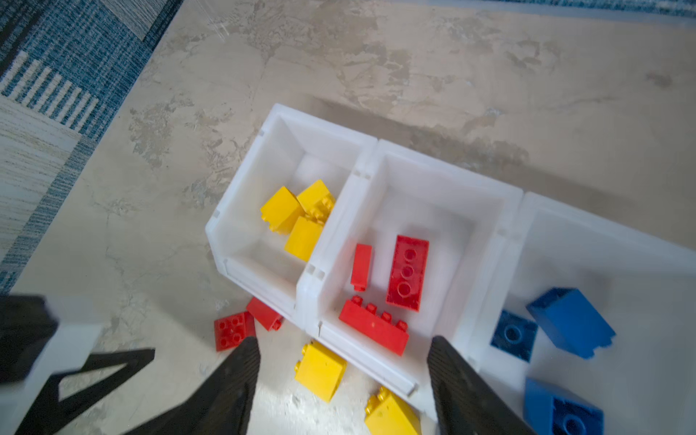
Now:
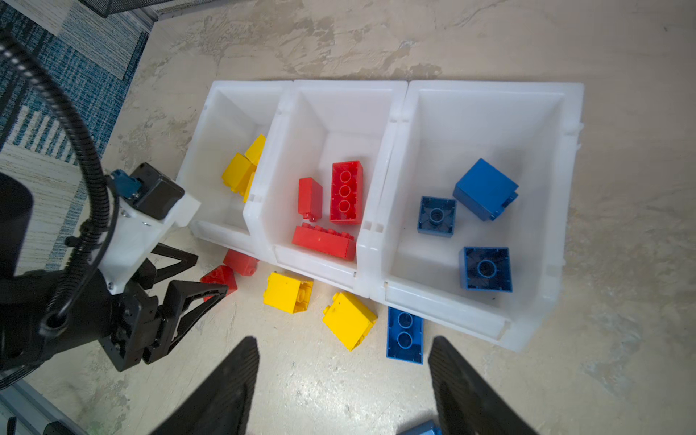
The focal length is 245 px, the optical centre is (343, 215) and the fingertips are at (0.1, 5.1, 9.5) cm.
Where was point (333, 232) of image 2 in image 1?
[389, 319]
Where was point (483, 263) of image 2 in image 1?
[571, 420]
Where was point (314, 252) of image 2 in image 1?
[363, 337]
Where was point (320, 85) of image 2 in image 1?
[412, 157]
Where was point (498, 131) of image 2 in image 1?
[598, 261]
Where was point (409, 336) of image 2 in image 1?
out of view
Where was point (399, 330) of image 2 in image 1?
out of view
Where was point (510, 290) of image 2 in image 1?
out of view
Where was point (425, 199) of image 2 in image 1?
[504, 314]
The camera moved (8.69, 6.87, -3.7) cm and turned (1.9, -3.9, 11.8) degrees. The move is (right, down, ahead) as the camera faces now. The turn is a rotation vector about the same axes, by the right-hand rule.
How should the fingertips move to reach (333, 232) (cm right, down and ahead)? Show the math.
Match in image 1: (389, 319)
Lens distortion: small
Corrected for the turn = (389, 319) rotated by (-1.9, 3.9, -11.8) degrees = (429, 317)
Shift in x = 429 - 333 = 96 px
Pixels from centre = 429 - 343 = 86 px
Depth = (focal length * move right - pixels from centre * move ahead) / shift = (245 * 8.69 - 86 * (-3.7)) / 96 = (2129.05 - (-318.2)) / 96 = 2447.25 / 96 = 25.5 cm
Right of the camera ≈ -1.1 cm
Down from the camera ≈ 1.6 cm
Offset = (right, down, depth) - fingertips = (-1.1, 1.6, 25.5) - (0.1, 5.1, 9.5) = (-1.2, -3.5, 16.0) cm
Between the fingers? no
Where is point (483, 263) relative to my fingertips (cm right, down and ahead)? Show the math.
Match in image 1: (571, 420)
Lens distortion: small
Corrected for the turn = (571, 420) rotated by (-1.9, 3.9, -11.8) degrees = (655, 392)
Shift in x = 655 - 483 = 172 px
Pixels from centre = 655 - 343 = 312 px
Depth = (focal length * move right - pixels from centre * move ahead) / shift = (245 * 8.69 - 312 * (-3.7)) / 172 = (2129.05 - (-1154.4)) / 172 = 3283.45 / 172 = 19.1 cm
Right of the camera ≈ 10.9 cm
Down from the camera ≈ 3.5 cm
Offset = (right, down, depth) - fingertips = (10.9, 3.5, 19.1) - (0.1, 5.1, 9.5) = (10.8, -1.6, 9.6) cm
Between the fingers? no
